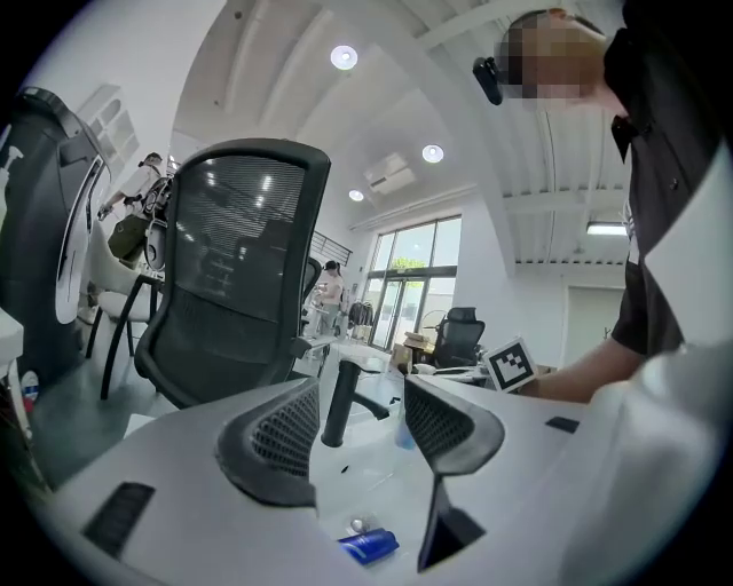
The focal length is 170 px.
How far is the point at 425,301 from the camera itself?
14.749 feet

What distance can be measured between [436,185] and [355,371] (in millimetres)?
5594

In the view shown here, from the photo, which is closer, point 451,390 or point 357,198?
point 451,390

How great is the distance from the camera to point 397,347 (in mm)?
3830

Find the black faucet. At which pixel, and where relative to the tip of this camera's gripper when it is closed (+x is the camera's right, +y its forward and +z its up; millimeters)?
(340, 401), offset (-48, 176, -144)

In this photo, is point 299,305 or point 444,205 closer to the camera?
point 299,305

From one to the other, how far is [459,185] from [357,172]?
300.7 centimetres

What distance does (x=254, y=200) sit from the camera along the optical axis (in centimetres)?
25.7

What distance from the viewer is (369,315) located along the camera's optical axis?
216.49 inches

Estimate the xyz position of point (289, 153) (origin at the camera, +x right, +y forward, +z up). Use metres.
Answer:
(-0.121, 0.226, 0.230)

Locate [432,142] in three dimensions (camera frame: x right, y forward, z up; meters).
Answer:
(1.638, 3.153, 3.579)

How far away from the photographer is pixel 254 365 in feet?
1.00

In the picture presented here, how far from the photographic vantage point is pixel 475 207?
373.6cm

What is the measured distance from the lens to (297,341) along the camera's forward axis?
30.7 centimetres

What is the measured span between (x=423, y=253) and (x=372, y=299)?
7.236ft

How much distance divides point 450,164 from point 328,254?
15.096 feet

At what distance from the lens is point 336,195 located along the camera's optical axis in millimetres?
5637

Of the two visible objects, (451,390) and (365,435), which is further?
(365,435)
